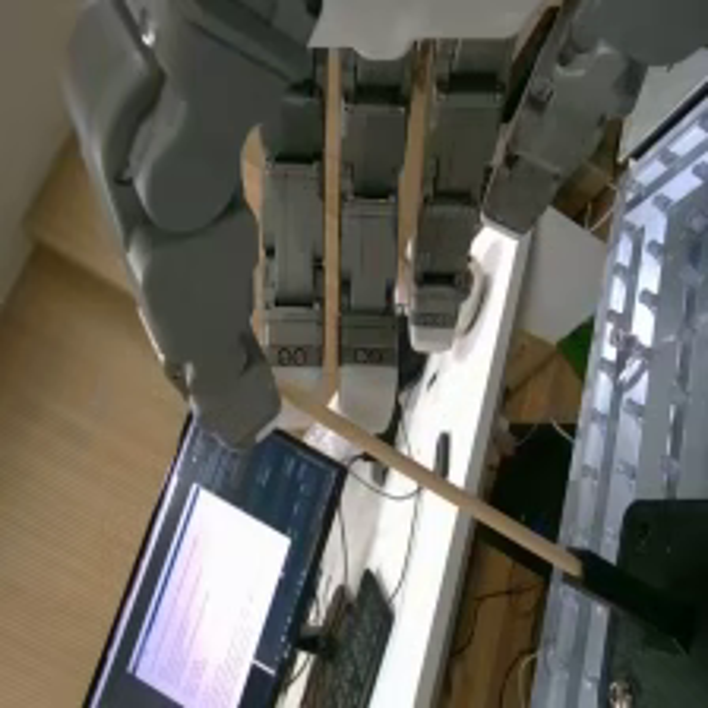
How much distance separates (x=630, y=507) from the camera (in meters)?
0.193

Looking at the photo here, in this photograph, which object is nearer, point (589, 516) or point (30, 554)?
point (589, 516)

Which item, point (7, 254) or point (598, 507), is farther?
point (7, 254)

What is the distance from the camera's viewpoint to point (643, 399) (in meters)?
0.224

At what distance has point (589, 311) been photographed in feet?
2.196

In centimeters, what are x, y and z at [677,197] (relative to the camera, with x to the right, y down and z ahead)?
(18.2, -6.7, 24.5)

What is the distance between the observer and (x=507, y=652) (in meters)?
1.428

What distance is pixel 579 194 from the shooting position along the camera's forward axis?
1.923m

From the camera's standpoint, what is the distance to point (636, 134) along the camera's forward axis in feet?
0.998

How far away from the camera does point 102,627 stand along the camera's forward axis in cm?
222.3

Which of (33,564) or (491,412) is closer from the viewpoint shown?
(491,412)

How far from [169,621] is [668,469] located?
0.846 m

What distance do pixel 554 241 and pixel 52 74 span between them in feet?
8.374

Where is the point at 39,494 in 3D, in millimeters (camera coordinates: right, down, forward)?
(-1694, 569, 2279)

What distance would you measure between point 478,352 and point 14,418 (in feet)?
8.747

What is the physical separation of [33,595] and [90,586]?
0.873ft

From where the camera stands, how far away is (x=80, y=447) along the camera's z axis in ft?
7.696

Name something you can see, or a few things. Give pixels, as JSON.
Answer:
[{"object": "chopstick", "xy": [450, 491]}]
